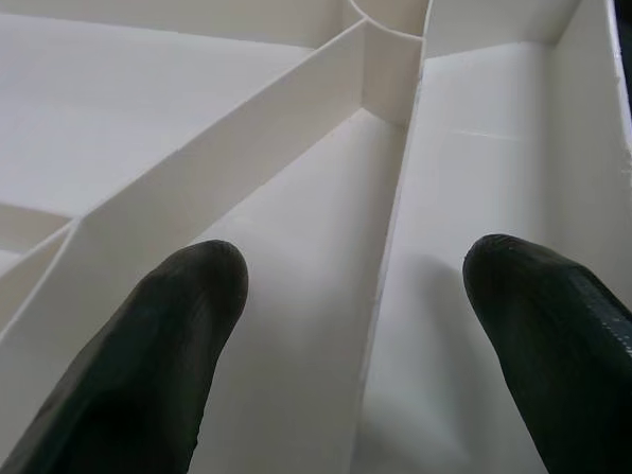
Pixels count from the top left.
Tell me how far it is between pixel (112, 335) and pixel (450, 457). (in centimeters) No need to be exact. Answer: Somewhere around 8 cm.
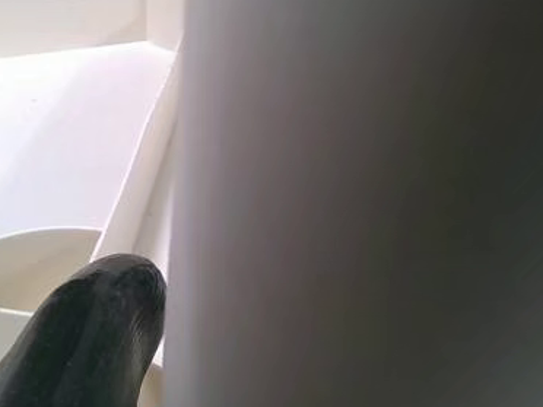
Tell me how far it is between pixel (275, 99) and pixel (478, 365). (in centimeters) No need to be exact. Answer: Somewhere around 4 cm.
